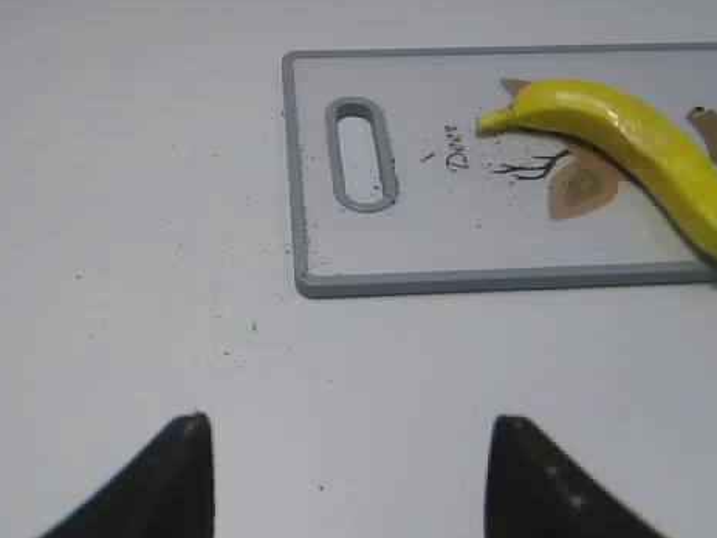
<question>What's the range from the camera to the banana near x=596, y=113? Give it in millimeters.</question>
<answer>491 mm</answer>
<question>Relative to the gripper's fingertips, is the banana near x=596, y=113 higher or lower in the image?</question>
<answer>higher</answer>
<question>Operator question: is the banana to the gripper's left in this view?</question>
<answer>no</answer>
